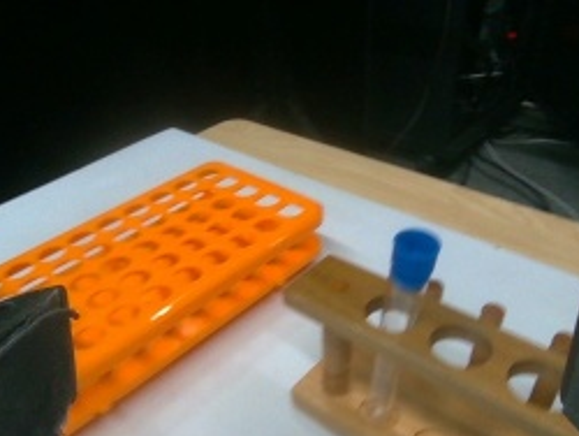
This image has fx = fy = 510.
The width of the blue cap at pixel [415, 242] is 0.014 meters.
